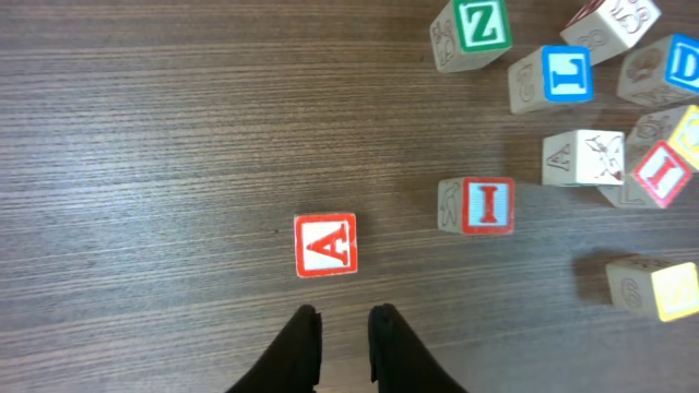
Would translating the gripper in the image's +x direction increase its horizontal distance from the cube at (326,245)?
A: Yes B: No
A
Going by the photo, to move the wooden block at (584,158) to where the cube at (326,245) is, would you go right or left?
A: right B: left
B
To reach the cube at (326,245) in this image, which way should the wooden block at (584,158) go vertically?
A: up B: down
B
